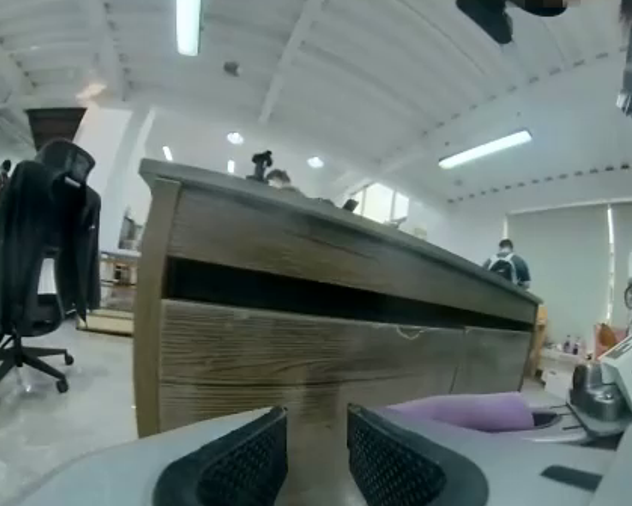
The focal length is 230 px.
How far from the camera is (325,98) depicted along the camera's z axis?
2535 millimetres

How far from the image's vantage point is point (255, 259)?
0.168 meters

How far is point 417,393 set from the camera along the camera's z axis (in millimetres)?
239

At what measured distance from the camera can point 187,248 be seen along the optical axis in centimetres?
14.8

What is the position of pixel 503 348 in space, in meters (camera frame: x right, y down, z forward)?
(0.373, 0.172, 0.351)

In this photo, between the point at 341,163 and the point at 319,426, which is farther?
the point at 341,163

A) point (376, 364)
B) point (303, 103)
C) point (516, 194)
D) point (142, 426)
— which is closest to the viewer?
point (142, 426)

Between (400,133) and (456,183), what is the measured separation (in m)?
1.521

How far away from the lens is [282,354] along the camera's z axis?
17.0 cm

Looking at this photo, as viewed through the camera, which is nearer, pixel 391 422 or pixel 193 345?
pixel 391 422

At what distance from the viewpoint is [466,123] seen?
7.378 feet

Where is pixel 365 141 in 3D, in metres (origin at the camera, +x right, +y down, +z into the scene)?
(0.706, -1.627, 3.205)

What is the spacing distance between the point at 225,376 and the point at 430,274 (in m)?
0.237

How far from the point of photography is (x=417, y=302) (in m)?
0.247

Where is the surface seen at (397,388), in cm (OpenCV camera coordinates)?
(9.5, 15.3, 22.4)

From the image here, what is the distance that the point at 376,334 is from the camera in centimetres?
21.2

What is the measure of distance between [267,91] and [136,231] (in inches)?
107.92

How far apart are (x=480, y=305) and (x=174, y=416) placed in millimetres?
405

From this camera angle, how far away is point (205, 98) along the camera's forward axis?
2.616 metres

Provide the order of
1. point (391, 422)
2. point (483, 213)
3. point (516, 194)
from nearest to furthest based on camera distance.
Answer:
point (391, 422) → point (516, 194) → point (483, 213)

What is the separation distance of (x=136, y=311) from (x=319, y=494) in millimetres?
265

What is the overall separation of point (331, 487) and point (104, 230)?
10.245ft
